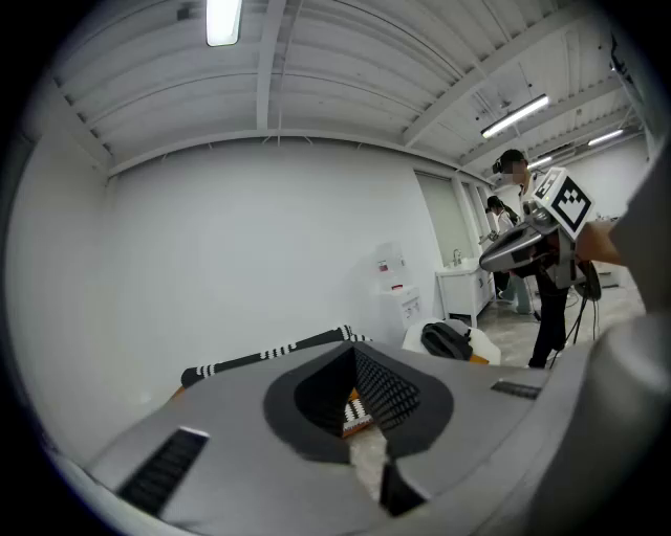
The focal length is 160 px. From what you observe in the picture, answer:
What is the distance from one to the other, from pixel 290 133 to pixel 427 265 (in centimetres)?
222.1

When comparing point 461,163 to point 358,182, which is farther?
point 461,163

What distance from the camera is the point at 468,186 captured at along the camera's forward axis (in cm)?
311.0

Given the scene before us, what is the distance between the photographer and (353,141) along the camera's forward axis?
1795 mm

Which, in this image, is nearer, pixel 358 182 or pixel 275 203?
pixel 275 203

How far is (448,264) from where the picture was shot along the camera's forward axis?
91.45 inches

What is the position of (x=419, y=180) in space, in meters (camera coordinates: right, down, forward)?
(1.325, -1.438, 2.379)

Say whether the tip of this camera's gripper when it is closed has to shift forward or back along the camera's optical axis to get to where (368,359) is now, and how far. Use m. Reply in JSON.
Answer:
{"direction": "back", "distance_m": 0.026}

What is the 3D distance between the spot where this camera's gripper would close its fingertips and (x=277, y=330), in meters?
1.31

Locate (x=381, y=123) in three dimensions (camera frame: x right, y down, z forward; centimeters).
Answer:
(49.0, -180.9, 159.3)

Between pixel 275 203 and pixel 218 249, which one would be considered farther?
pixel 275 203

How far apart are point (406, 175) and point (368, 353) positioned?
256.2 cm

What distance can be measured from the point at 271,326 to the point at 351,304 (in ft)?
2.42

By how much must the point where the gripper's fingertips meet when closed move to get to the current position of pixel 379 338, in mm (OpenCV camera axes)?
(364, 717, 1402)

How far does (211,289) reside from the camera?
3.423 ft

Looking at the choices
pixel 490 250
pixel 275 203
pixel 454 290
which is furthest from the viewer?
pixel 454 290

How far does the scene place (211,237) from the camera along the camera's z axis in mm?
1090

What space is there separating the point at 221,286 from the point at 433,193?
129.99 inches

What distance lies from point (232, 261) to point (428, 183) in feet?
10.27

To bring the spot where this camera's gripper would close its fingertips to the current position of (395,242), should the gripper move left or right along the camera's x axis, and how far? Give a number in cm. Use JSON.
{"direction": "right", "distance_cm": 49.4}

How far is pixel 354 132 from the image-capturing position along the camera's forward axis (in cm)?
156.7

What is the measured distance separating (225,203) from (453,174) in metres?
4.02

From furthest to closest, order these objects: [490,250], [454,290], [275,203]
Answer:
[454,290], [275,203], [490,250]

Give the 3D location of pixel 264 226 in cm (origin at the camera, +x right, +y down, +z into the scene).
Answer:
(-67.5, -32.4, 126.9)

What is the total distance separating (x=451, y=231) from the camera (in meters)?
2.51

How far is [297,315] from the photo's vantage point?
4.163ft

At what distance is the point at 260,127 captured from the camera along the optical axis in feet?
3.71
